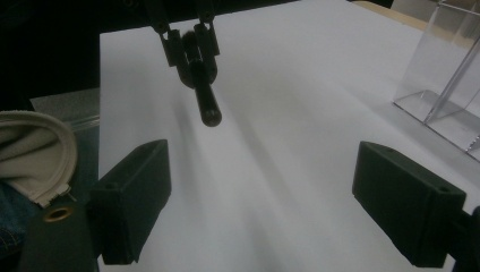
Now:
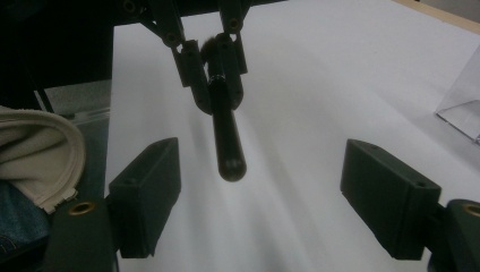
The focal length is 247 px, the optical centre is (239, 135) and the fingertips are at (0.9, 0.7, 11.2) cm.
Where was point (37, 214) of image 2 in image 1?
[33, 209]
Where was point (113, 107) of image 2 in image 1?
[103, 107]
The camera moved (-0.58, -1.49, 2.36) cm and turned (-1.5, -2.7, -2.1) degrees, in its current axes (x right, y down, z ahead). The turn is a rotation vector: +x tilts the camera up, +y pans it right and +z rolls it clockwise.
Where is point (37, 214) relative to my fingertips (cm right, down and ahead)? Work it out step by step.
In image 1: (33, 209)
Lens distortion: small
Corrected for the turn = (33, 209) rotated by (1.5, 2.7, 2.1) degrees = (51, 192)
Shift in y = 192 - 214 = -22 px
Pixels from centre = 192 - 135 = 57 px
Depth = (focal length * move down - pixels from centre * move ahead) / shift = (247 * (-1.49) - 57 * 2.36) / (-22) = (-368.03 - 134.52) / (-22) = -502.55 / (-22) = 22.8 cm
Right of the camera ~ -18.8 cm
Down from the camera ~ 7.4 cm
Offset = (right, down, depth) - fingertips = (-18.8, 7.4, 22.8) - (0.9, 0.7, 11.2) = (-19.7, 6.7, 11.6) cm
Between the fingers? no
